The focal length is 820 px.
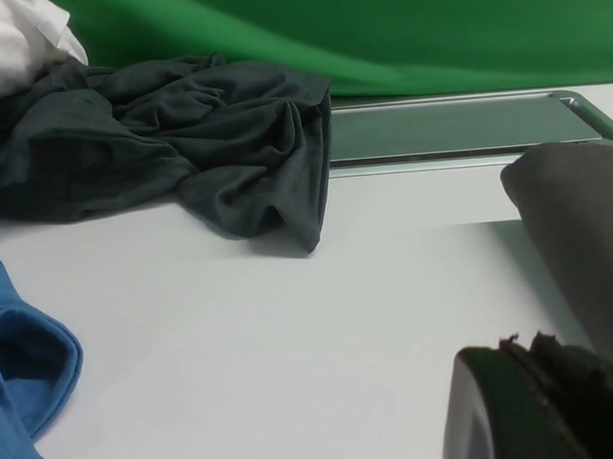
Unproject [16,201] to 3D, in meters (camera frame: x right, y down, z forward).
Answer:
(-0.175, -0.017, 0.481)

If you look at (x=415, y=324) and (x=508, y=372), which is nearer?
(x=508, y=372)

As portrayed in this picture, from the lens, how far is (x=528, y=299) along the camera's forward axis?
16.83 inches

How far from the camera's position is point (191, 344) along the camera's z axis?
1.290ft

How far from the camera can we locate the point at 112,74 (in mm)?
555

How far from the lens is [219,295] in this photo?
0.427 metres

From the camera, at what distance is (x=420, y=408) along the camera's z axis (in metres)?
0.359

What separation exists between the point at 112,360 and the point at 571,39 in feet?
1.498

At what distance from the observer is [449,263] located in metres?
0.456

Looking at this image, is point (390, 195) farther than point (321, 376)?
Yes

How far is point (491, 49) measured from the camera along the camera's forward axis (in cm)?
65.3

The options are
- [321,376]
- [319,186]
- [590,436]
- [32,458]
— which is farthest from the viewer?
[319,186]

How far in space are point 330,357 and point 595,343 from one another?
0.381 feet

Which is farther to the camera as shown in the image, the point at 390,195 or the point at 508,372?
the point at 390,195

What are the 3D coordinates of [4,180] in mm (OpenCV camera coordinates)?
(-177, -29, 466)

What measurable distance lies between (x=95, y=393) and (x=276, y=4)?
35.4 centimetres

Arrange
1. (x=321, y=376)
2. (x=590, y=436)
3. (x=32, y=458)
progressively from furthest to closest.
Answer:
(x=321, y=376) > (x=32, y=458) > (x=590, y=436)

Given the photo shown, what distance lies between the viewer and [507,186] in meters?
0.481

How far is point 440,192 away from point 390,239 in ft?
0.223

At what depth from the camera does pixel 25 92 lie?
515mm

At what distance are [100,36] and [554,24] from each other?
34.6cm

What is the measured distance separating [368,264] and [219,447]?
0.153 m

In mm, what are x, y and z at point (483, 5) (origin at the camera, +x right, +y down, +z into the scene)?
(133, -170, 638)
